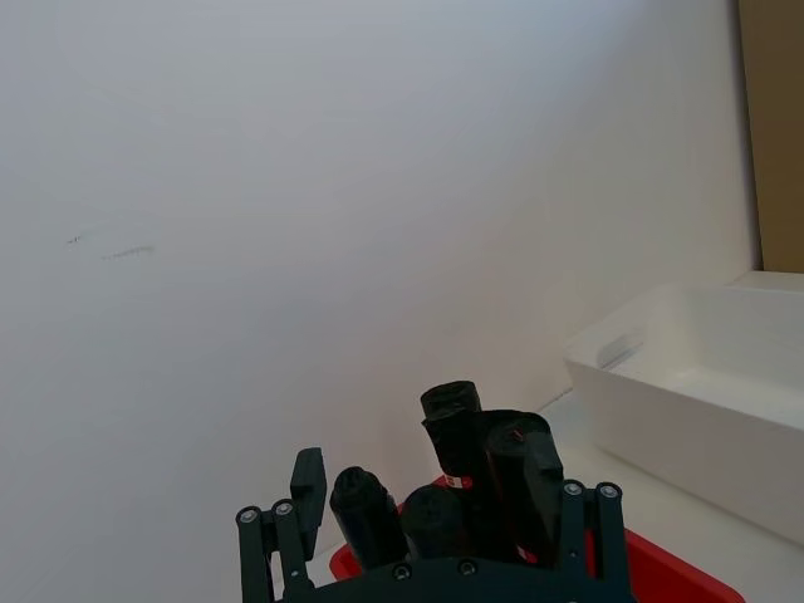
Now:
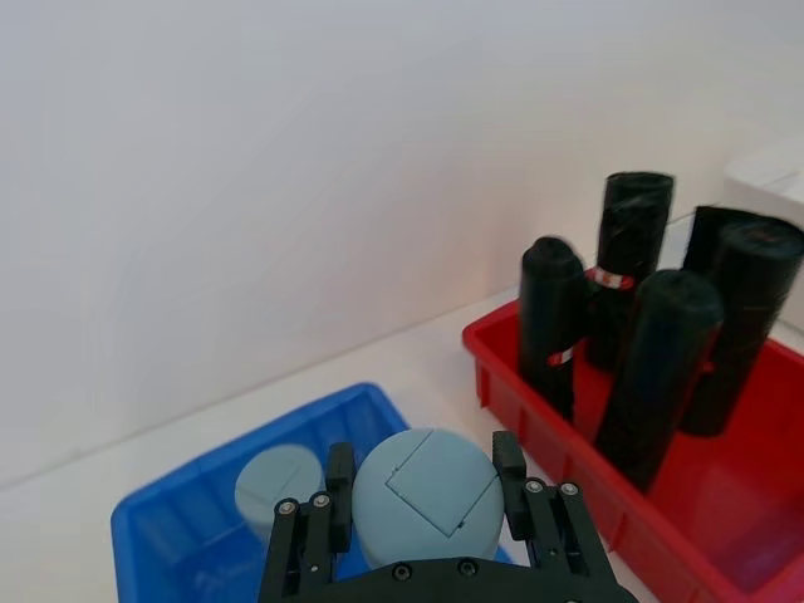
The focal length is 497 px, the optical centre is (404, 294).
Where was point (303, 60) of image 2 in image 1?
[162, 356]
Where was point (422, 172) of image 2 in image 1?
[292, 413]
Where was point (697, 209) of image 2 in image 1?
[478, 414]
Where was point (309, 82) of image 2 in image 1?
[171, 370]
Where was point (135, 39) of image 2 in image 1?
[19, 378]
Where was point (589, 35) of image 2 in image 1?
[414, 272]
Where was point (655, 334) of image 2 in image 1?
[414, 552]
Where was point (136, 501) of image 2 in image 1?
out of view
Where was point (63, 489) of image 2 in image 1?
out of view
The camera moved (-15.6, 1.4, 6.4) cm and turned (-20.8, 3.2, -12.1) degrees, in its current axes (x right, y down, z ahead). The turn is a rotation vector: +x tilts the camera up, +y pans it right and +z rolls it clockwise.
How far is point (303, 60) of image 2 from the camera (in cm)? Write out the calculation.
In image 1: (162, 356)
Lens distortion: small
With the camera's turn undone = (162, 356) rotated by (20.8, -3.2, 12.1) degrees = (127, 113)
Shift in x = 127 − 303 = -176 px
Pixels from centre = 127 − 404 = -277 px
Depth = (focal length × move right − pixels from centre × move ahead) ÷ shift = (497 × (-15.6) − (-277) × 6.4) ÷ (-176) = (-7753.2 − (-1772.8)) ÷ (-176) = -5980.4 ÷ (-176) = 34.0 cm
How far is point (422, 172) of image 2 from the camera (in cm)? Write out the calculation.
In image 1: (292, 413)
Lens distortion: small
With the camera's turn undone = (292, 413) rotated by (20.8, -3.2, 12.1) degrees = (260, 202)
Shift in x = 260 − 422 = -162 px
Pixels from centre = 260 − 404 = -144 px
Depth = (focal length × move right − pixels from centre × move ahead) ÷ shift = (497 × (-15.6) − (-144) × 6.4) ÷ (-162) = (-7753.2 − (-921.6)) ÷ (-162) = -6831.6 ÷ (-162) = 42.2 cm
